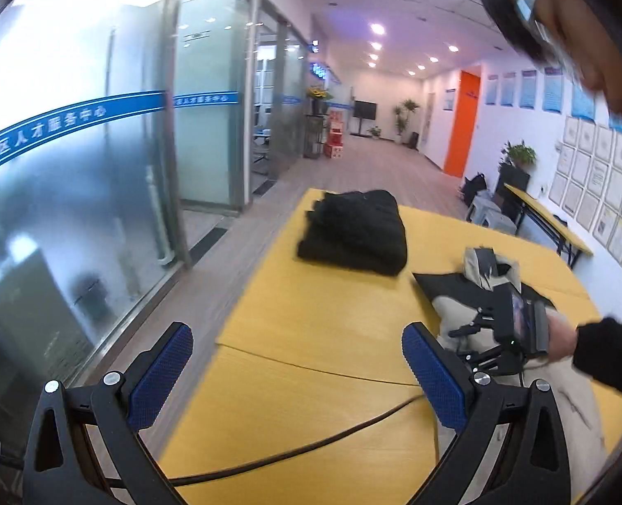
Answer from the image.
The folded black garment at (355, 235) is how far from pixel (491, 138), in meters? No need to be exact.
4.11
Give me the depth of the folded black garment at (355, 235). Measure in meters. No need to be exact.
0.57
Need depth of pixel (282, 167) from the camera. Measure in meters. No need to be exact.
3.51
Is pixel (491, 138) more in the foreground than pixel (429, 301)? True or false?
False.
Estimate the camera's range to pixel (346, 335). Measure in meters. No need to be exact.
0.41
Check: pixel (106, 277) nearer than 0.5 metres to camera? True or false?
False.
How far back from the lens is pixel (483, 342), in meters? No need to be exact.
0.35
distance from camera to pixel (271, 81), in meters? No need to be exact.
2.65
